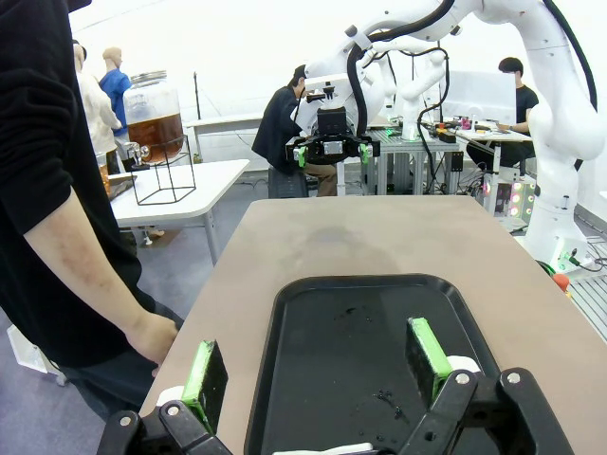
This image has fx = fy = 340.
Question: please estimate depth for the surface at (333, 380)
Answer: 359 mm.

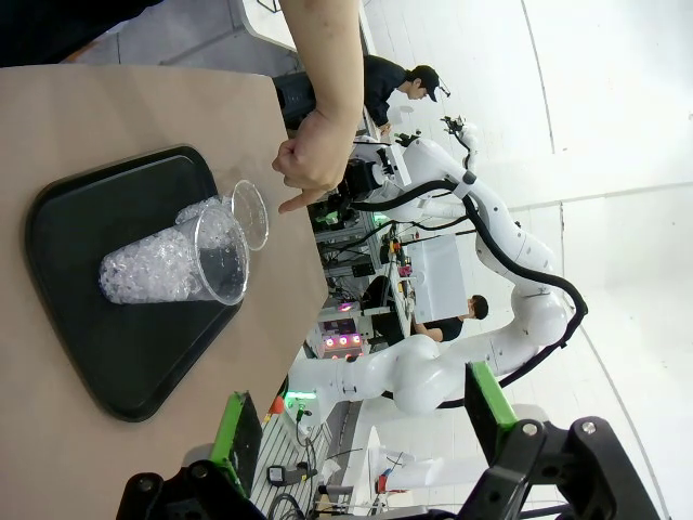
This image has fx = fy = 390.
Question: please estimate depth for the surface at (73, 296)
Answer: 315 mm.

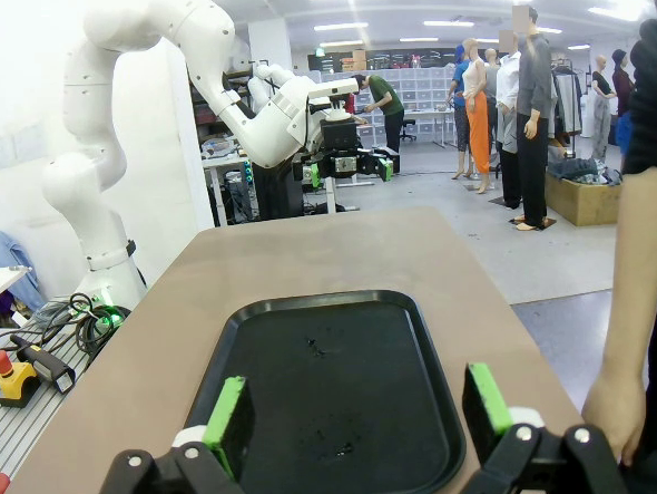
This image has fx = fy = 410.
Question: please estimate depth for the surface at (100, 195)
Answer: 752 mm.

